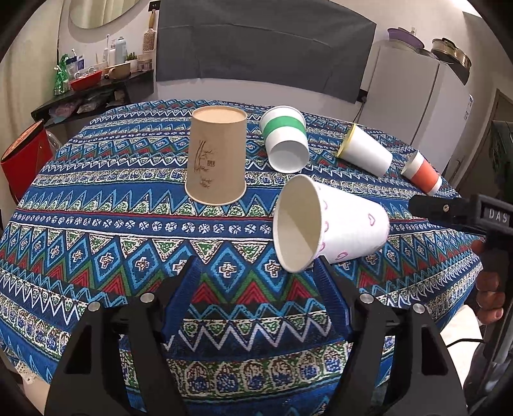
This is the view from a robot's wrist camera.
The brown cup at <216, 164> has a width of 5.3 cm.
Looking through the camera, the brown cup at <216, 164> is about 17.0 cm away.
